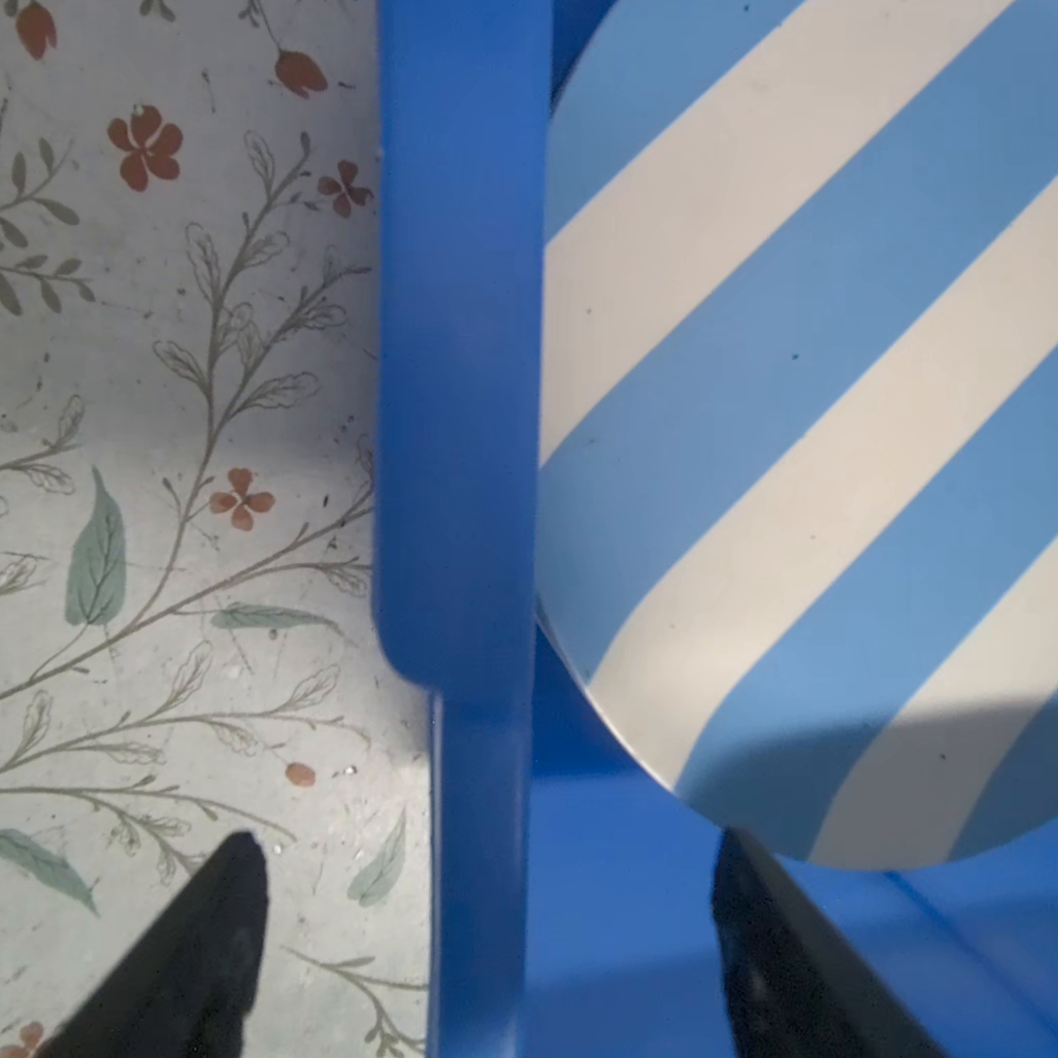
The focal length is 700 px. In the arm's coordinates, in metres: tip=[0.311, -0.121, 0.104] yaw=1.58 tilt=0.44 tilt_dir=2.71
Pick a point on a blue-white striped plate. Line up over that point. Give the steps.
Blue-white striped plate: pixel (926, 320)
Where the gripper would land: (477, 875)
Offset right in the picture ≈ 0.110 m
Offset up in the picture ≈ 0.077 m
Picture right, in the arm's axes = (cos(yaw), sin(yaw)) = (cos(1.58), sin(1.58)) = (-0.009, 1.000)
Picture up, in the arm's axes = (-sin(yaw), cos(yaw)) = (-1.000, -0.009)
Move = offset right × picture right + offset up × picture up = 0.110 × (-0.009, 1.000) + 0.077 × (-1.000, -0.009) = (-0.078, 0.109) m
Target = tip + move = (0.311, -0.121) + (-0.078, 0.109) = (0.233, -0.012) m
Length of the move = √((-0.078)² + 0.109²) = 0.134 m
Lined up to begin with (within 0.02 m)? 0.134 ≥ 0.02, so no
